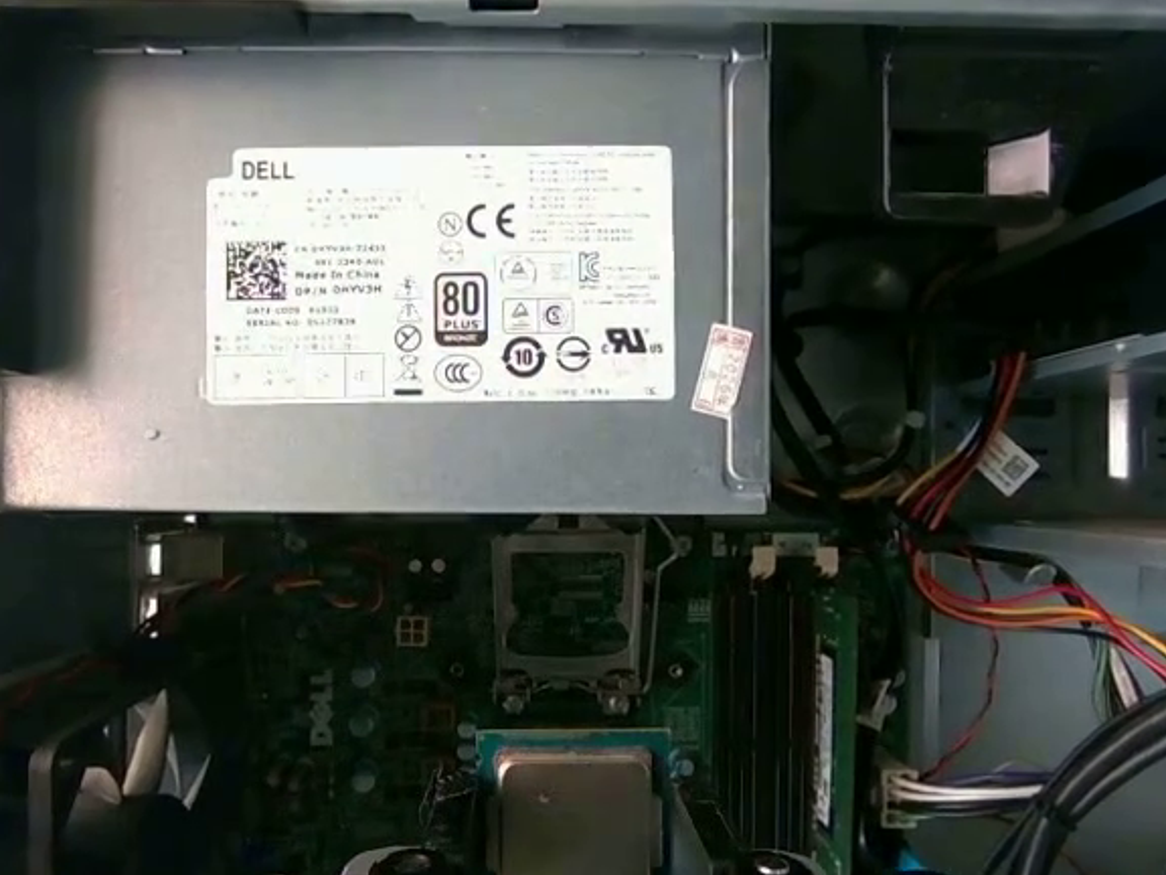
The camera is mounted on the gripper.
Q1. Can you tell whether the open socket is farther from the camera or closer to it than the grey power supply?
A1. farther

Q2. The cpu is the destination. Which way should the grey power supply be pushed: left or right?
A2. right

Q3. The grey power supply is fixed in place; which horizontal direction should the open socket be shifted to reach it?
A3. left

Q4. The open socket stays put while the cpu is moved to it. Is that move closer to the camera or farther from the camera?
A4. farther

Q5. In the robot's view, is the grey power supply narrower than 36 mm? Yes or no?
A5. no

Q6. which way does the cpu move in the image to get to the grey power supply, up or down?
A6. up

